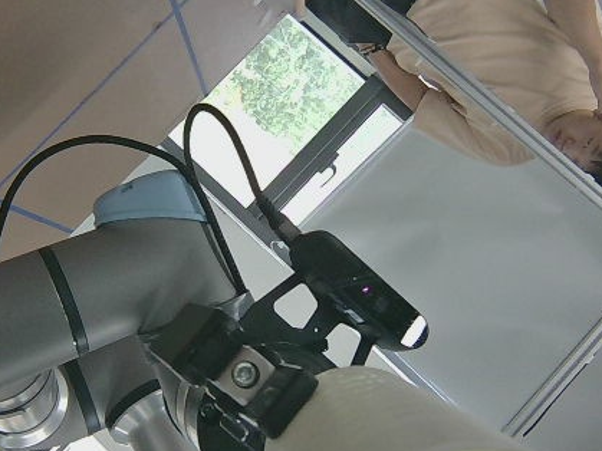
Input: Quick one: the surface at (450, 20) nearer the lens than the surface at (266, 351)?
Output: no
Input: Which one's further back, the surface at (569, 58) or the surface at (161, 336)?
Output: the surface at (569, 58)
Input: Can you tell how far the surface at (506, 91) is from the camera? Roughly is fine. Don't use digits.
Output: one hundred fifty-eight centimetres
Input: Find the depth of the surface at (540, 152). Roughly is fine. Don't use digits.
Output: one hundred thirty-eight centimetres
Input: Camera-to-surface at (42, 213) range? Roughly is fine. Don't use digits.
Output: one hundred seventeen centimetres
Input: Roughly how far is the surface at (569, 58) from the surface at (540, 152) in the actual scene? Roughly is fine. Don't use digits.
Output: thirty-one centimetres
Input: Give me the direct distance from the surface at (42, 213) to the surface at (266, 351). Roughly is fine. Don't use digits.
Output: one hundred three centimetres
Input: How far from the surface at (506, 91) is the surface at (450, 20)? Roughly is fine. Don't use digits.
Output: twenty-one centimetres
